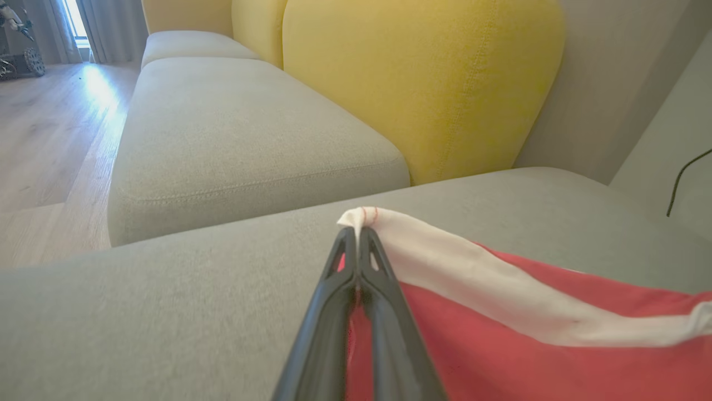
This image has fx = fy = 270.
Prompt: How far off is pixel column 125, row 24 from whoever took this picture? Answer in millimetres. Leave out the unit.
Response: 2435

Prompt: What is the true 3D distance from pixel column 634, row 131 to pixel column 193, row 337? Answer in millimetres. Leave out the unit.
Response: 866

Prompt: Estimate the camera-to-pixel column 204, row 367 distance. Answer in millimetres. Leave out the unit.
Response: 171

